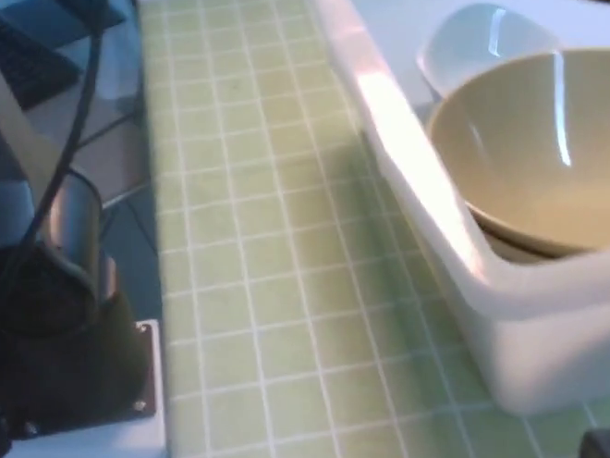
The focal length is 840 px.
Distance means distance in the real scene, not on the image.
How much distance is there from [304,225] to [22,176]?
0.254 m

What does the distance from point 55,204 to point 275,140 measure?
0.307 m

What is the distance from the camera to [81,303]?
1.515 ft

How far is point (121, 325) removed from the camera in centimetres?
50.6

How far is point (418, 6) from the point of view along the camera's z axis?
699 mm

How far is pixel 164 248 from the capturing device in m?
0.646

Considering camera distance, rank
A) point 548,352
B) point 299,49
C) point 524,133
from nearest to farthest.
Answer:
point 548,352 < point 524,133 < point 299,49

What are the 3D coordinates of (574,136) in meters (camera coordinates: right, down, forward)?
(0.199, -0.068, 0.619)

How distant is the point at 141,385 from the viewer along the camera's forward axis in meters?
0.536

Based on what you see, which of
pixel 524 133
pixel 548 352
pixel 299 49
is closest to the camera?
pixel 548 352

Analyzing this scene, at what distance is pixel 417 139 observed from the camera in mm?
493

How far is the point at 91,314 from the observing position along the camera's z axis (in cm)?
47.0

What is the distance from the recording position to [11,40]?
113.8cm

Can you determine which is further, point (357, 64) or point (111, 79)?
point (111, 79)

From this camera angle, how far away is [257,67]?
2.707ft

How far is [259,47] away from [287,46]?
3.0 centimetres

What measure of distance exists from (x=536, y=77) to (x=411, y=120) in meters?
0.158

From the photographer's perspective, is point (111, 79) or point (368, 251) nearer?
point (368, 251)

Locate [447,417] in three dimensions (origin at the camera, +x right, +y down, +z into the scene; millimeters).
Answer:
(87, 115, 501)

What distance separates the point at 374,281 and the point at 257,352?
99mm

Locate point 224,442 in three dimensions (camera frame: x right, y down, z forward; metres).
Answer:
(-0.049, 0.130, 0.508)

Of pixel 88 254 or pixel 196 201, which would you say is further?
pixel 196 201
